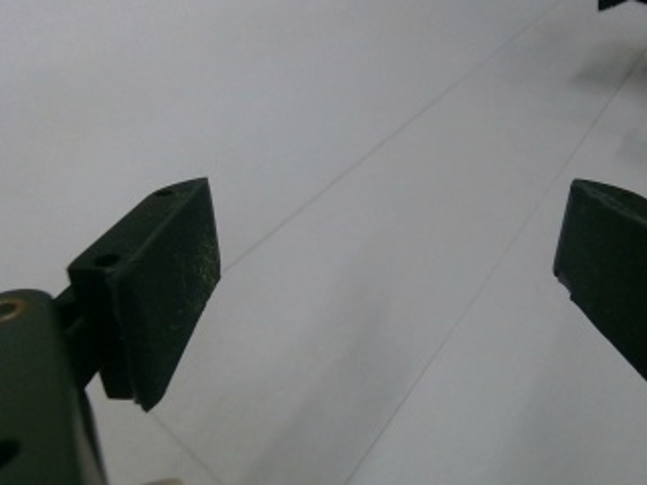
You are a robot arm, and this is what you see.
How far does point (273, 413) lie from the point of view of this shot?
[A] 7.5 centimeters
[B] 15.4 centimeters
[B] 15.4 centimeters
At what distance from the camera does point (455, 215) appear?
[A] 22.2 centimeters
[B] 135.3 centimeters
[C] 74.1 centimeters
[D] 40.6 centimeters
[A] 22.2 centimeters
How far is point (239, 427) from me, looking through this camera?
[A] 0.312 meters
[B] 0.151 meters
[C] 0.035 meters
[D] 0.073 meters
[B] 0.151 meters
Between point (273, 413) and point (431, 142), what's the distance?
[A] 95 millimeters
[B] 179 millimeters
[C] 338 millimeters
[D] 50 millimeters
[B] 179 millimeters
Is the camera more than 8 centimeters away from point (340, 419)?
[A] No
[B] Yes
[B] Yes
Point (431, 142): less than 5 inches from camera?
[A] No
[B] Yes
[A] No
